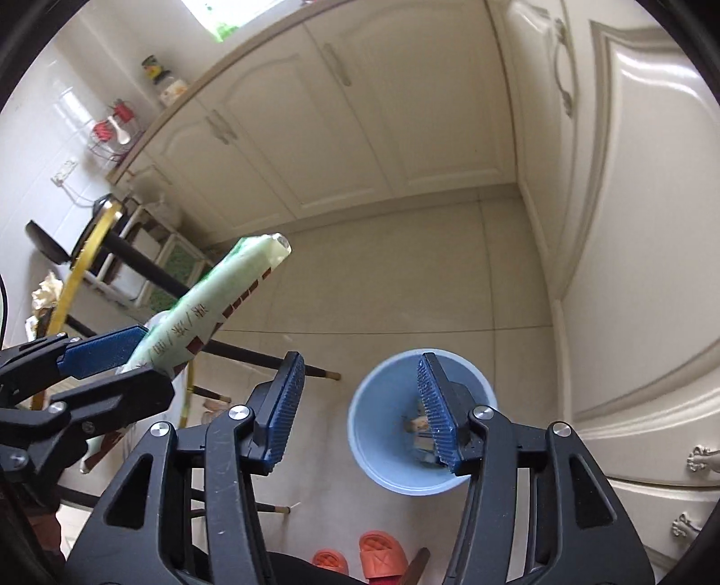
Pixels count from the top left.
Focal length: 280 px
Q1. Is the separation between the surface at column 545, row 193 and the camera under 30 cm?
A1. Nope

Q2. Which is farther out, the surface at column 144, row 261 or the surface at column 423, row 336?
A2. The surface at column 423, row 336

Q3. quick q: the surface at column 336, row 427 farther from cam than the surface at column 447, row 516?
A3. Yep

Q4. i need the depth for the surface at column 328, row 471
A4. 61.2 cm

Q5. Determine whether the surface at column 411, row 113 is positioned at a distance of less than 80 cm from the camera.
A5. Yep

